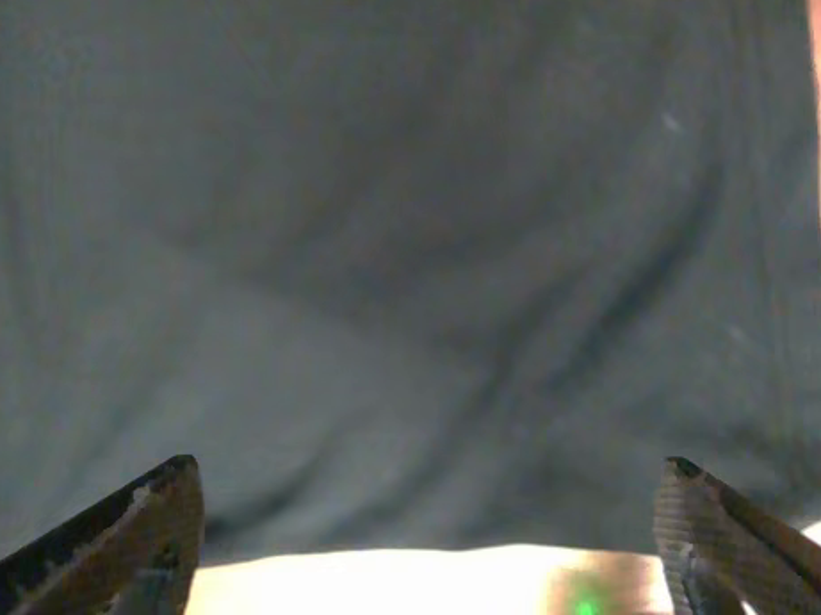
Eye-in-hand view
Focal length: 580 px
1. How far sideways must you move the gripper to be aligned with the grey garment at (380, 223)?
Left by 2.0 cm.
2. What distance is the grey garment at (380, 223) from the camera at?
[A] 23.4 cm
[B] 49.5 cm
A
